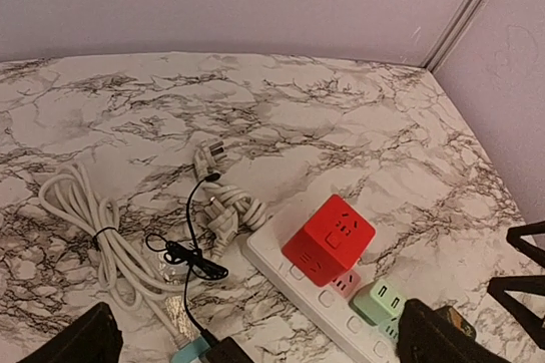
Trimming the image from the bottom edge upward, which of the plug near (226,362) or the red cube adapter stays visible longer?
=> The red cube adapter
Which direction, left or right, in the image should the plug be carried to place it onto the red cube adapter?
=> Right
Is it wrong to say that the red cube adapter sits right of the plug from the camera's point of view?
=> No
